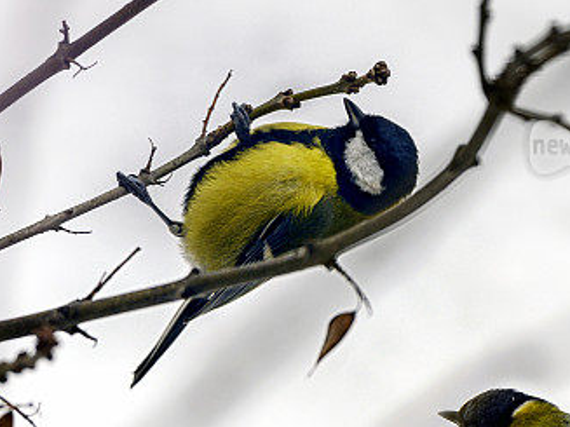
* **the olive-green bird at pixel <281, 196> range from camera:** 63 cm
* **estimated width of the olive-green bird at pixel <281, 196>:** 6 cm
